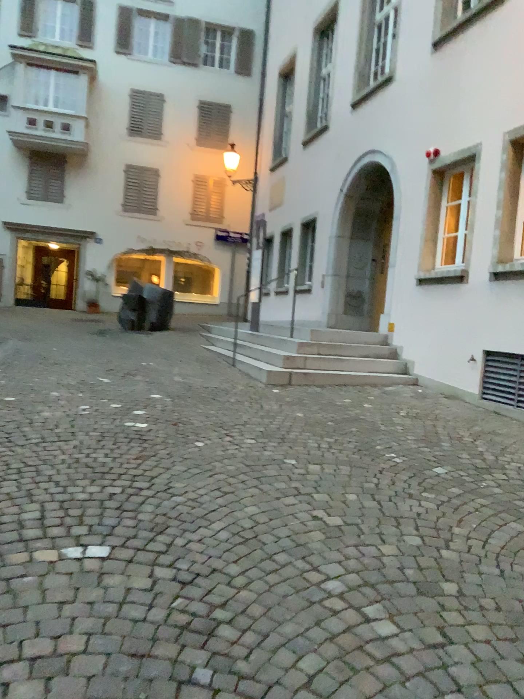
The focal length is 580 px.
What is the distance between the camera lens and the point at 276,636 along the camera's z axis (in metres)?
2.11

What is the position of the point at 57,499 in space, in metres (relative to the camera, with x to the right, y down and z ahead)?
(-1.09, 0.85, 3.10)

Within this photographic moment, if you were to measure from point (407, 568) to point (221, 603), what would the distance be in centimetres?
92

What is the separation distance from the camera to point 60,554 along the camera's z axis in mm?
2529

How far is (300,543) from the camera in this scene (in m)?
2.85

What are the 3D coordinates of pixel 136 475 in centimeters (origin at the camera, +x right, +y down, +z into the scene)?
(-77, 83, 358)

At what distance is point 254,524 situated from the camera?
3.03 m

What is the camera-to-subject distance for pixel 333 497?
346 centimetres

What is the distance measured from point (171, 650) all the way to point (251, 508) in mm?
1286

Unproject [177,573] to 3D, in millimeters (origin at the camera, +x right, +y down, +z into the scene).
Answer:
(-360, 996, 2480)

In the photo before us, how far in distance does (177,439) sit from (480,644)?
266 centimetres

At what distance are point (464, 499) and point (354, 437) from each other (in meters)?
1.30

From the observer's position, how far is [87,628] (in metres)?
2.05

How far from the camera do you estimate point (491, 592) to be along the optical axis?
8.24 ft

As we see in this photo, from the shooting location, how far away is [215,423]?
4867mm

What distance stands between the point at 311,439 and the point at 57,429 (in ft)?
6.41

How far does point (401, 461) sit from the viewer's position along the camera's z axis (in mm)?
4211
